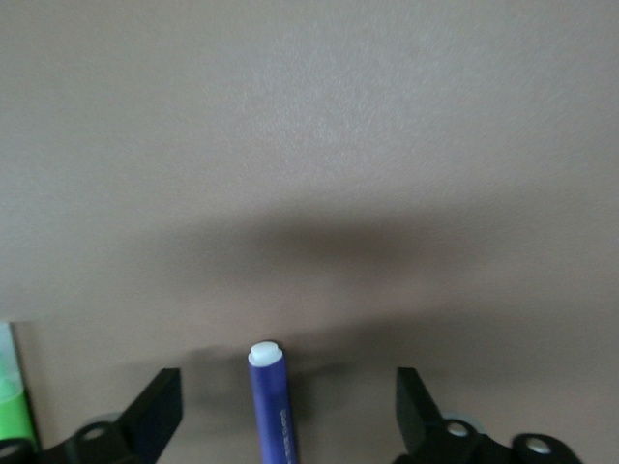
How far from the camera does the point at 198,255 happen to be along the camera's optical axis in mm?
155

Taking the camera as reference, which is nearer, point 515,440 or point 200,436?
point 515,440

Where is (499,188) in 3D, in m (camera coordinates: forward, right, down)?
(0.140, 0.070, -0.018)

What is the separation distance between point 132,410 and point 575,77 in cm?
18.6

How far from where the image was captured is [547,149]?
0.136 metres

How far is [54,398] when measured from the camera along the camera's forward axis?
6.92 inches

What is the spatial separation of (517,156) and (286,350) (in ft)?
0.391

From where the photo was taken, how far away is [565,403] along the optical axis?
15.4 cm

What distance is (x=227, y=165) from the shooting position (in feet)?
0.482

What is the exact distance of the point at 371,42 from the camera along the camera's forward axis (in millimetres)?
133

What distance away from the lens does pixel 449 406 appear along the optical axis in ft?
0.522

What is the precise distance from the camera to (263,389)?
0.151 metres

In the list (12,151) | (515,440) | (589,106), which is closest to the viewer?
(515,440)

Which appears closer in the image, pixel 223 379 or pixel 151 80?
pixel 151 80

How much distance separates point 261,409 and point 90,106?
0.458ft

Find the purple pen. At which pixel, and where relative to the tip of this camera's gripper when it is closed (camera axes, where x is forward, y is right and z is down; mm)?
(272, 410), offset (-11, -6, 9)

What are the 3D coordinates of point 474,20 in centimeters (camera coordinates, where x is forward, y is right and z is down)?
(12.9, 5.6, -7.5)

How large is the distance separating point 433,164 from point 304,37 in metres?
0.066
